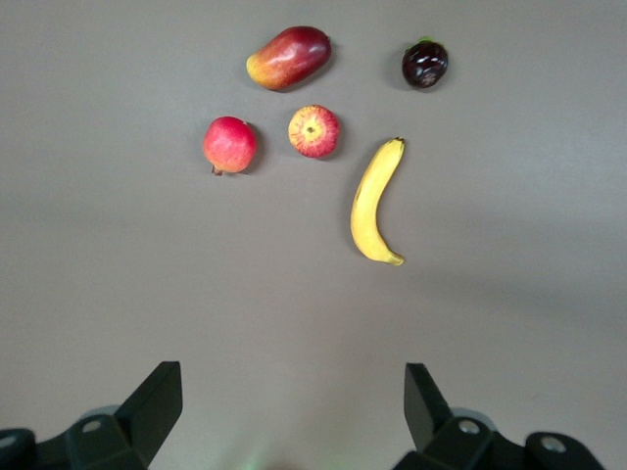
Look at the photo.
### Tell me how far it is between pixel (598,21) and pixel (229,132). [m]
0.521

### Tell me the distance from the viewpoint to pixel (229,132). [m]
0.529

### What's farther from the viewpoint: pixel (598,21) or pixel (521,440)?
pixel (521,440)

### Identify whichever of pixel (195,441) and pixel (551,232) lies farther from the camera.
pixel (195,441)

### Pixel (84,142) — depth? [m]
0.628

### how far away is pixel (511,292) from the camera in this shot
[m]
0.596

